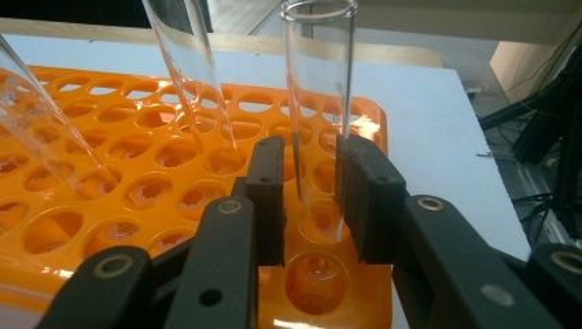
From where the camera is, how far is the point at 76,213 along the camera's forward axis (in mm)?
107

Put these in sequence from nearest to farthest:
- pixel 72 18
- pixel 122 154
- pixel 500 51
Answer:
pixel 122 154 < pixel 72 18 < pixel 500 51

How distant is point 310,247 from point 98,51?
356 mm

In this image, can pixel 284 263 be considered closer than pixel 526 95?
Yes

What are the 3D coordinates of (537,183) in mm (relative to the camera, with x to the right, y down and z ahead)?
(967, 74, 1161)

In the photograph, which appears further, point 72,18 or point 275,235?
point 72,18

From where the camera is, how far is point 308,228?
0.093 metres

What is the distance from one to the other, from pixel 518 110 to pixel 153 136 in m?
1.461

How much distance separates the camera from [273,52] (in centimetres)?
36.9

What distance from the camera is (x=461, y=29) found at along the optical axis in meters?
1.274

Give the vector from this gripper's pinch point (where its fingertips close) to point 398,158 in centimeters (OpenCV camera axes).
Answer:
(6.3, -1.1, 8.6)

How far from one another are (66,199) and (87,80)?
102 millimetres

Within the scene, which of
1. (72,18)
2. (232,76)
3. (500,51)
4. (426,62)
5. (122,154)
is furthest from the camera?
(500,51)

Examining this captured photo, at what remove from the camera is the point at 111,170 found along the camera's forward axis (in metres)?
0.124

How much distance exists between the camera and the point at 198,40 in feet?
0.296

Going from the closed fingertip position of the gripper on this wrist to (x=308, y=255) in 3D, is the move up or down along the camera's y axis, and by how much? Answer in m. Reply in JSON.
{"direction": "down", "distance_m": 0.021}

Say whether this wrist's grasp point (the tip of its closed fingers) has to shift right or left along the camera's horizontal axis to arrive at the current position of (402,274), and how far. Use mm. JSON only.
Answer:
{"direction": "right", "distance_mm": 19}

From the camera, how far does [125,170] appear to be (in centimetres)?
12.2

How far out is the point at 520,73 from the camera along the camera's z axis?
138.7 centimetres

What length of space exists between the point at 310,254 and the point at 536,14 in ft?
5.127

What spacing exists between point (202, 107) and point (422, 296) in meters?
0.086

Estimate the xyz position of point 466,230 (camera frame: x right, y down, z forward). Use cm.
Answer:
(3.7, 1.4, 6.2)

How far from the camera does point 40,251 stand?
9.9cm

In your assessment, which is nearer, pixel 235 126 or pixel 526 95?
pixel 235 126

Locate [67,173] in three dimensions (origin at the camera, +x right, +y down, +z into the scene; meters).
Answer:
(-0.087, 0.004, 0.115)

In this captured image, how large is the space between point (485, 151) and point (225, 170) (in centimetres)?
18.1

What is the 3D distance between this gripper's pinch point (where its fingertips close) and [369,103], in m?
0.066
